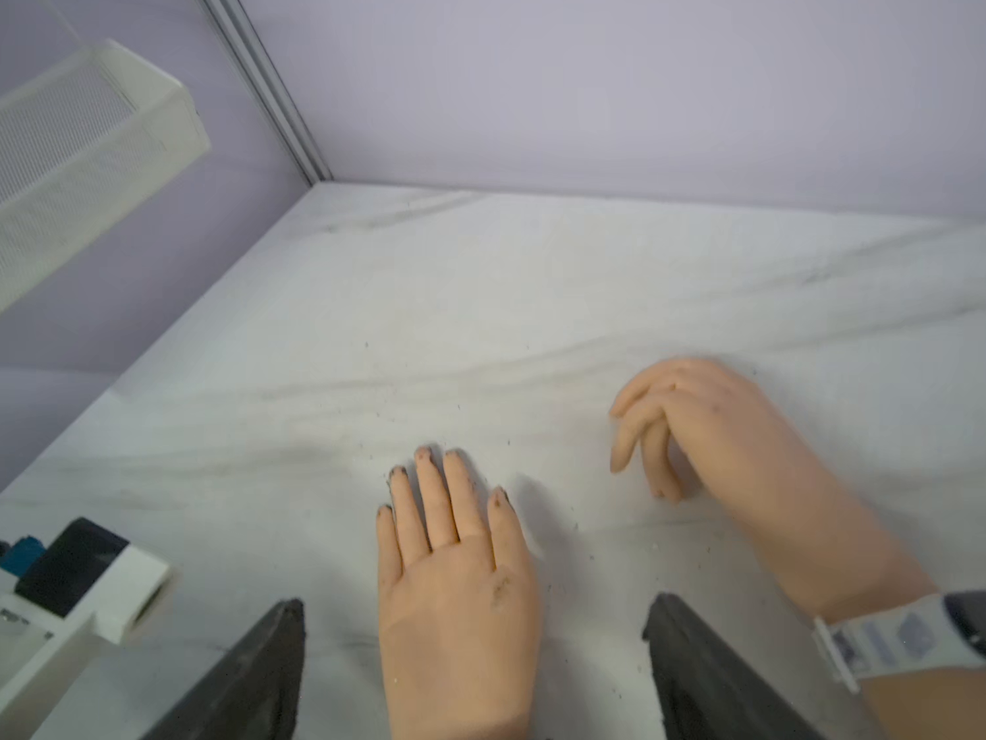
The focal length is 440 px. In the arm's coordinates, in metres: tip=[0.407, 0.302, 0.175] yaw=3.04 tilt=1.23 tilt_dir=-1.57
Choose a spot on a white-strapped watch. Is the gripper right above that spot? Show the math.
White-strapped watch: at (914, 638)
Where the gripper would land: (571, 723)
Gap right in the image ~ 0.116 m
Gap up in the image ~ 0.010 m
Image right, in the arm's axes = (cos(yaw), sin(yaw)) = (cos(3.04), sin(3.04)) = (-0.995, 0.101)
Image up, in the arm's axes = (-sin(yaw), cos(yaw)) = (-0.101, -0.995)
Move = gap right * image right + gap up * image up = 0.116 * (-0.995, 0.101) + 0.010 * (-0.101, -0.995) = (-0.116, 0.002) m
Target = tip + move = (0.407, 0.302) + (-0.116, 0.002) = (0.291, 0.304) m
Length of the move = sqrt((-0.116)**2 + 0.002**2) = 0.116 m
Lined up (within 0.02 m)? 0.116 >= 0.02, so no
